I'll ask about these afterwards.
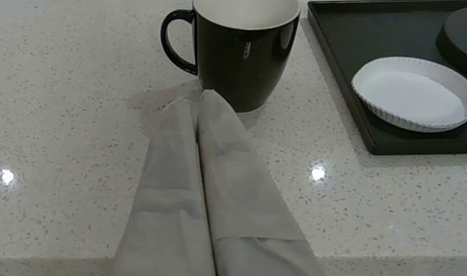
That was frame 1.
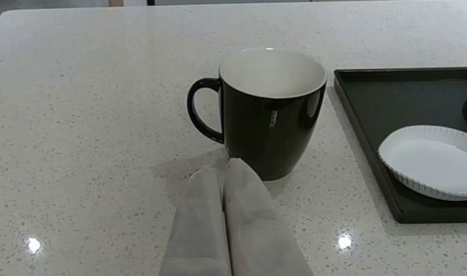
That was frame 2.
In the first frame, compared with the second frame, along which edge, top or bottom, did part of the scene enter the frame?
bottom
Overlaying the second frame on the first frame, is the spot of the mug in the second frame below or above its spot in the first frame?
below
